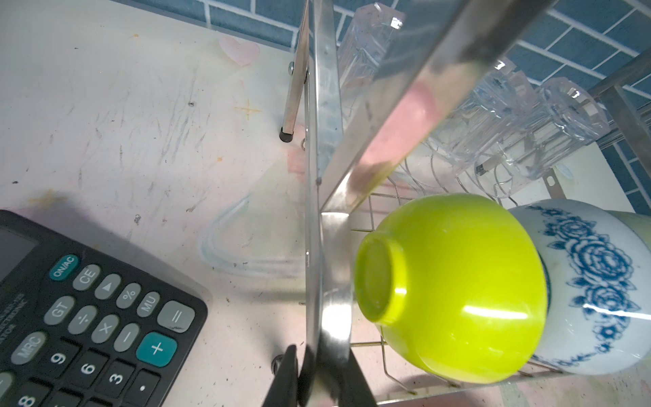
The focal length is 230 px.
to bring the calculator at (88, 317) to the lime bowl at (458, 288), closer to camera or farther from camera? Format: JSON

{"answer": "closer"}

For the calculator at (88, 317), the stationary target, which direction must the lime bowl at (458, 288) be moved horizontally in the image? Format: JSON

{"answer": "left"}

